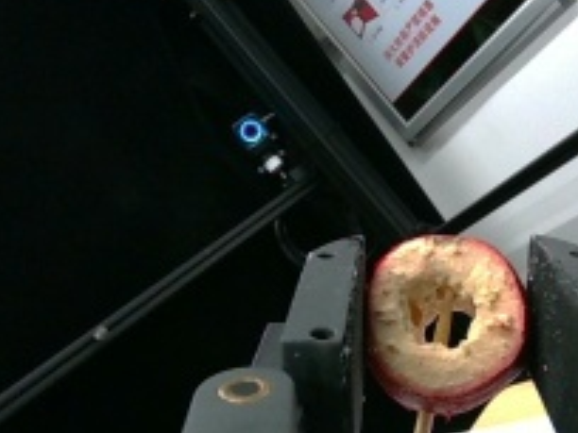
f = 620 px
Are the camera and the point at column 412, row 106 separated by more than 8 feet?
no

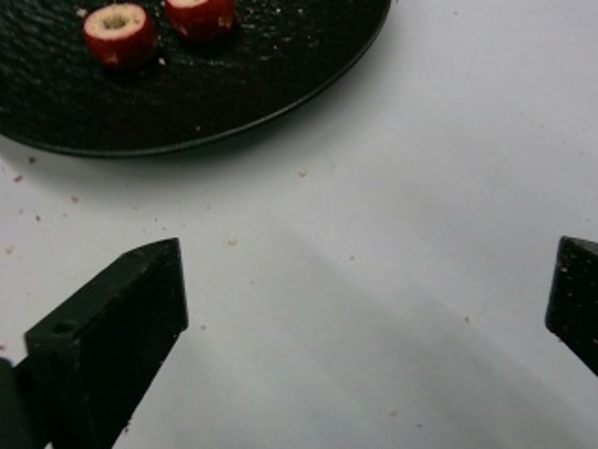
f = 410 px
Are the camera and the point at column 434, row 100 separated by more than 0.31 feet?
yes

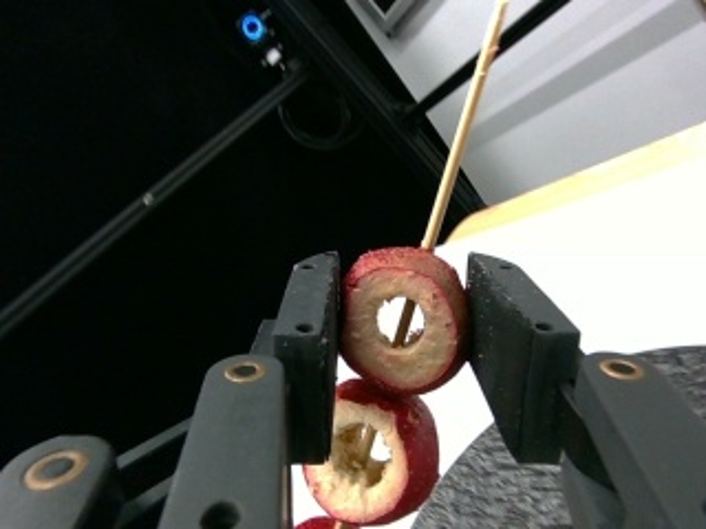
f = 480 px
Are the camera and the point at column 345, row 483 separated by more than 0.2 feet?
yes

